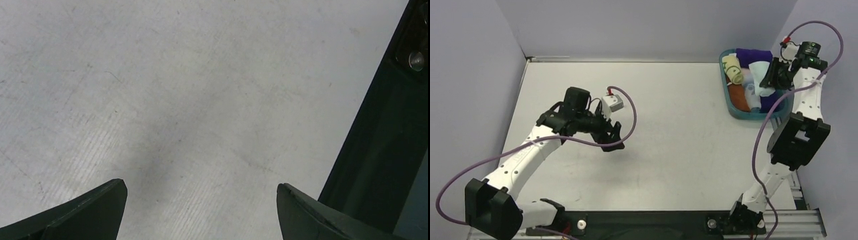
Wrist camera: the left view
I need to move sideways to line up with the black rail located at [383, 167], and the move is 249 mm to the right.
The fingertips would draw level with the black rail located at [383, 167] after a forward move of 160 mm.
